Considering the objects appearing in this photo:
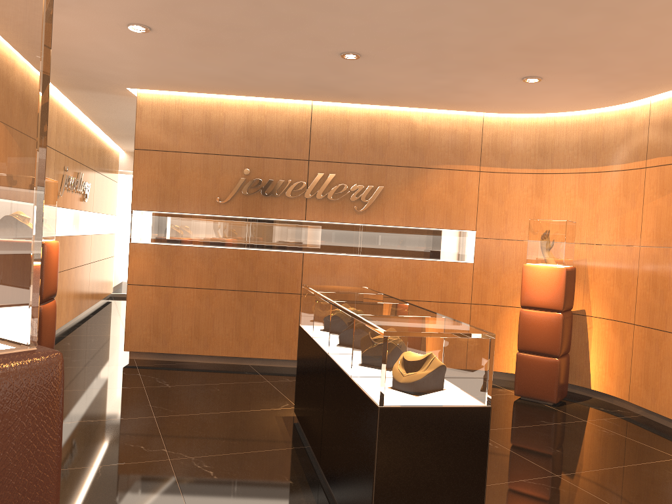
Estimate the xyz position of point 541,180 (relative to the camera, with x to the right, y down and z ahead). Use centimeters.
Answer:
(251, -87, 713)

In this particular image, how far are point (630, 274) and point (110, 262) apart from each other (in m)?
10.4

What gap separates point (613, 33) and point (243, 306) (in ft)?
16.1

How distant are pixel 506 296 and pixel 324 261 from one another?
2.32m

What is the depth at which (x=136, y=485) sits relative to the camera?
12.3 ft

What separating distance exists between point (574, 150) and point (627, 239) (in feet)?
4.13

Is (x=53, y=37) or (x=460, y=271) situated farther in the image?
(x=460, y=271)

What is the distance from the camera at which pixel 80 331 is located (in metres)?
8.85

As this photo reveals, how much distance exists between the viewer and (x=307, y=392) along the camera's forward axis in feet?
15.5

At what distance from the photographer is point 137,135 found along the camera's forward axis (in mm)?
7138

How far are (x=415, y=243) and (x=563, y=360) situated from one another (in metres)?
2.18

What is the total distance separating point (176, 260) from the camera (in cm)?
719

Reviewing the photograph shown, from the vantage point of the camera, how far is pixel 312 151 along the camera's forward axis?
7.21m

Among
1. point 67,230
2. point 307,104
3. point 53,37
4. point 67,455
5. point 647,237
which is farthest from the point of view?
point 67,230

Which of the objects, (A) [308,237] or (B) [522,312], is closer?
(B) [522,312]

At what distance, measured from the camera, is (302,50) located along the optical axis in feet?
17.0

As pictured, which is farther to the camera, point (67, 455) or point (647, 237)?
point (647, 237)

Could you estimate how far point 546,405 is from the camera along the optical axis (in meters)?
6.24

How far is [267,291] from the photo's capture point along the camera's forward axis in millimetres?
7242

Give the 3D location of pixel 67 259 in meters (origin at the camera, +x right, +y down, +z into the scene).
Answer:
(-4.03, 0.11, 8.72)

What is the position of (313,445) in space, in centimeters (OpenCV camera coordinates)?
(-17, 145, 437)

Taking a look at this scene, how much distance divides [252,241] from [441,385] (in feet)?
15.2

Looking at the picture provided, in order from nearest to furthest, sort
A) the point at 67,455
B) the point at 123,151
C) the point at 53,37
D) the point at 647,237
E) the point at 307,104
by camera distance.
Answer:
1. the point at 67,455
2. the point at 53,37
3. the point at 647,237
4. the point at 307,104
5. the point at 123,151
